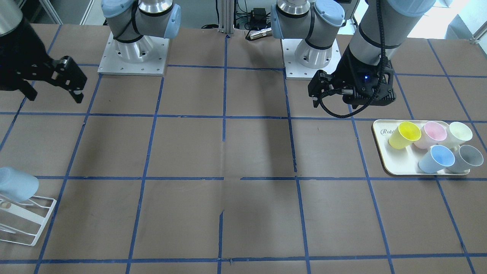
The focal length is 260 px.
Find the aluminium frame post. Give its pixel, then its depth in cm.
(226, 20), 113.7 cm
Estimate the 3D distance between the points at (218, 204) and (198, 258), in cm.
16.0
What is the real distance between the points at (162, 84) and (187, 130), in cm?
24.0
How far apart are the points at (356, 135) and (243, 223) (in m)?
0.512
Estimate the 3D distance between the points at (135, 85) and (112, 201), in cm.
45.7
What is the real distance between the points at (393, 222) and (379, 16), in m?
0.658
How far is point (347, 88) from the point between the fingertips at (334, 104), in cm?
8.9
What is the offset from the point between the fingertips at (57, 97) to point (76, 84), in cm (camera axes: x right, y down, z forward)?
7.2, -1.6, -5.4
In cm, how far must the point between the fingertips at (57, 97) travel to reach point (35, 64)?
10.4
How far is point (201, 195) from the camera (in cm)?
82.5
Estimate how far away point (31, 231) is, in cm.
74.4
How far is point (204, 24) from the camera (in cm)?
225.1
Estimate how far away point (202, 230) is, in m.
0.769
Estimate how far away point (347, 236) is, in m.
0.780
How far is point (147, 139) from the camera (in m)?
0.914
